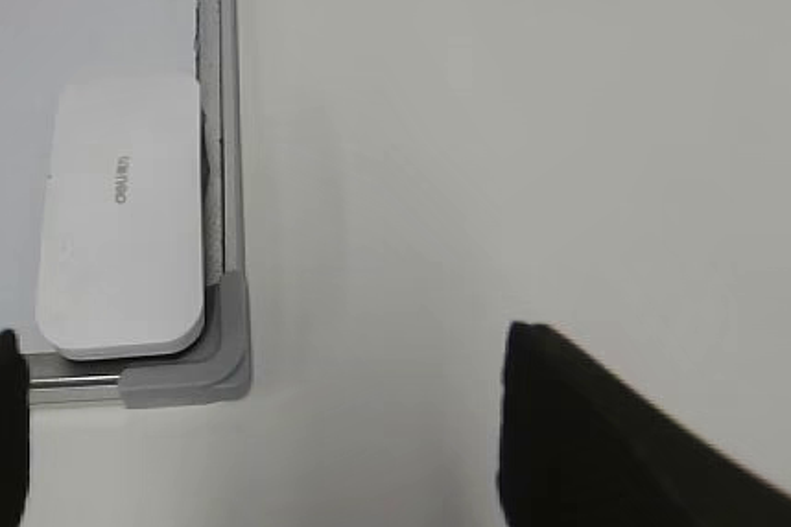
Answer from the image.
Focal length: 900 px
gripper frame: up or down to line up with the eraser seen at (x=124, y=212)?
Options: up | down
down
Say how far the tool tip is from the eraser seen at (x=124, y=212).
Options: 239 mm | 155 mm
239 mm
